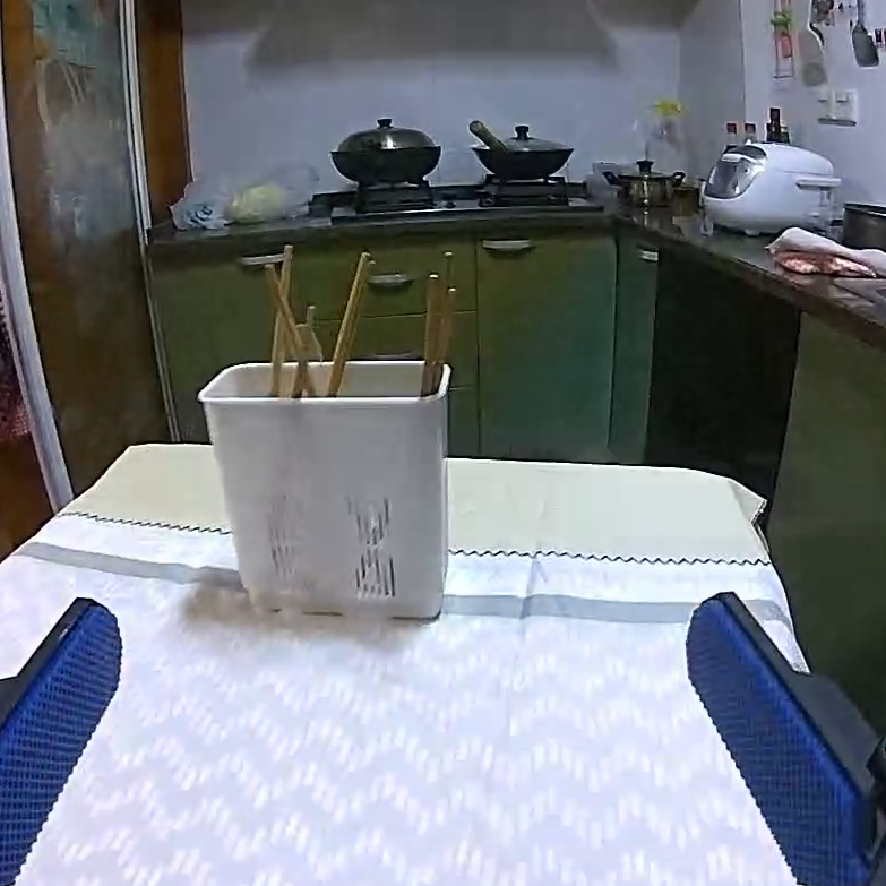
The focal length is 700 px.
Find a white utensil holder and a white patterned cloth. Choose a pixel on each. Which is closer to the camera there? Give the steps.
White utensil holder: pixel (335, 487), depth: about 40.5 cm
White patterned cloth: pixel (492, 814), depth: about 29.4 cm
Compare the depths: 29.4 < 40.5
Closer to the camera: white patterned cloth
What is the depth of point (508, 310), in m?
1.863
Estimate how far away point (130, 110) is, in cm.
166.8
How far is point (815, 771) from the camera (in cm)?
6.8
